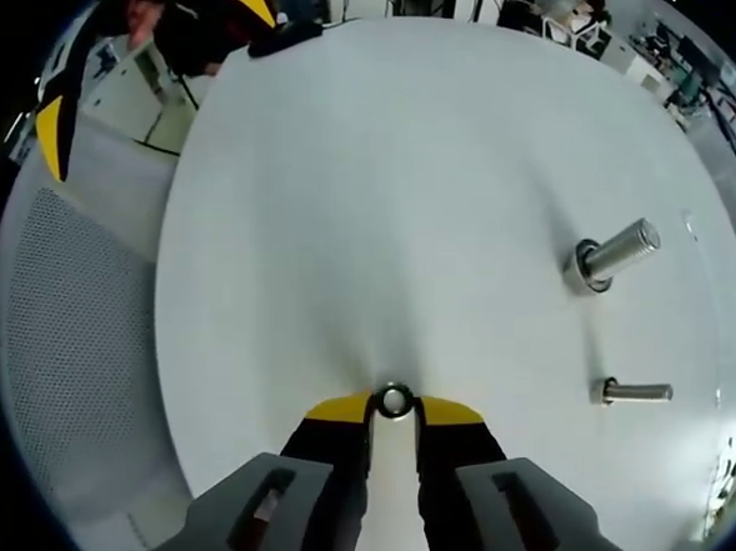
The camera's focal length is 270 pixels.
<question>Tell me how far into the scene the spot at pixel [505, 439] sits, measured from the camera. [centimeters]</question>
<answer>~10.4 centimetres.</answer>
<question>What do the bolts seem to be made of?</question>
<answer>They seem to be made of shiny silver metal.</answer>
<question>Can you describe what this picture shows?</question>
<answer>A gripper with black and yellow fingertips holds a small round dark-rimmed object over a pale surface, with two bolts standing to the right and a cluttered room in the background.</answer>
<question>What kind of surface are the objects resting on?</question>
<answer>They are on a smooth, pale white tabletop.</answer>
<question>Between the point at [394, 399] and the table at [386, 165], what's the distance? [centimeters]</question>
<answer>~13.5 centimetres.</answer>
